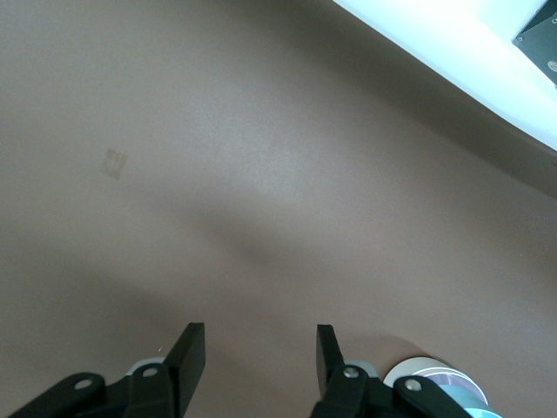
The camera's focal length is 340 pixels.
am i right that the spot at pixel column 360, row 107 is further from camera than the spot at pixel column 352, row 388
Yes

Could you estimate how far the spot at pixel column 510, row 234 is from the camera?
40.5 cm

In three-dimensional space, how far apart are the spot at pixel column 94, row 73 and the spot at pixel column 360, row 107?
29.8 cm

please estimate depth for the spot at pixel column 205, row 313
39.8 cm

Give me the range from the camera to the spot at pixel column 94, row 73.
36.7 cm

What's the z-distance of the spot at pixel column 486, row 361 from the camera?
41.9 cm

